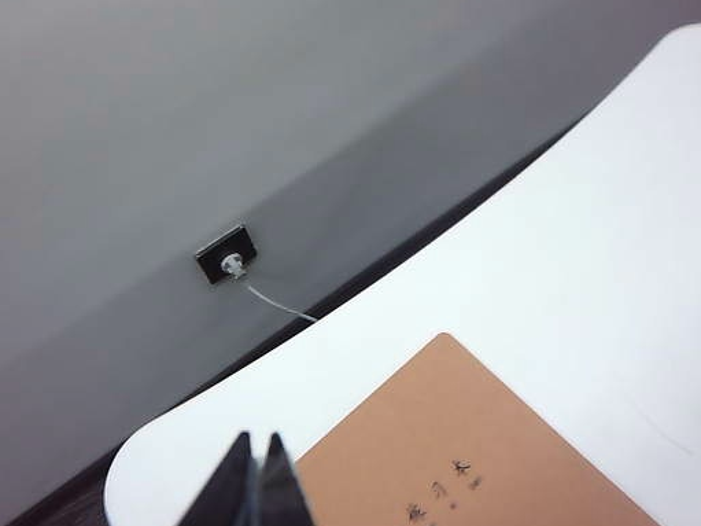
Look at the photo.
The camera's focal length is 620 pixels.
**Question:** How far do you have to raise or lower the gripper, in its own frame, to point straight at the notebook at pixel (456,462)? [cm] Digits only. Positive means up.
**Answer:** -28.6

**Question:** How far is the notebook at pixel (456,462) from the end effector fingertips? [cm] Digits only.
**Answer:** 38.2

